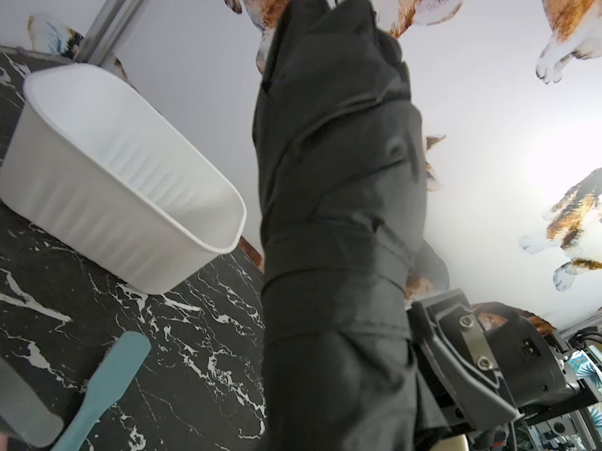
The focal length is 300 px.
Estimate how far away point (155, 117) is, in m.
0.405
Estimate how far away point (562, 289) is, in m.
0.659
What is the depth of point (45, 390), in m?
0.281
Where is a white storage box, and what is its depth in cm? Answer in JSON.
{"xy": [105, 176], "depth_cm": 29.6}
